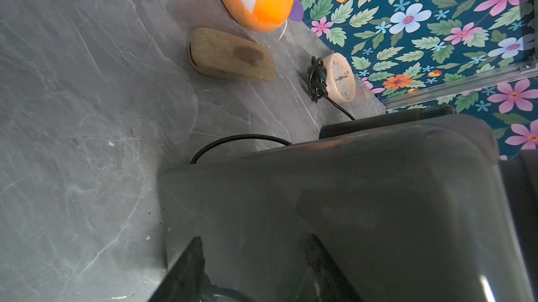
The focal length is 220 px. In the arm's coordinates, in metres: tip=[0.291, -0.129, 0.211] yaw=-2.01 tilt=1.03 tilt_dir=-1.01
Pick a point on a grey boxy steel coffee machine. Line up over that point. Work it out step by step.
Grey boxy steel coffee machine: at (345, 204)
Going straight down, the gripper lands at: (134, 221)
Error right in the image ≈ 0.015 m
Error up in the image ≈ 0.016 m
Image right, in the arm's axes = (cos(yaw), sin(yaw)) = (cos(-2.01), sin(-2.01)) = (-0.425, -0.905)
Image up, in the arm's axes = (-sin(yaw), cos(yaw)) = (0.905, -0.425)
Move = error right * image right + error up * image up = 0.015 * (-0.425, -0.905) + 0.016 * (0.905, -0.425) = (0.008, -0.020) m
Target = tip + move = (0.291, -0.129) + (0.008, -0.020) = (0.299, -0.149) m
Length of the move = sqrt(0.008^2 + (-0.020)^2) = 0.022 m
Lined up before moving (within 0.02 m)? 0.022 >= 0.02, so no
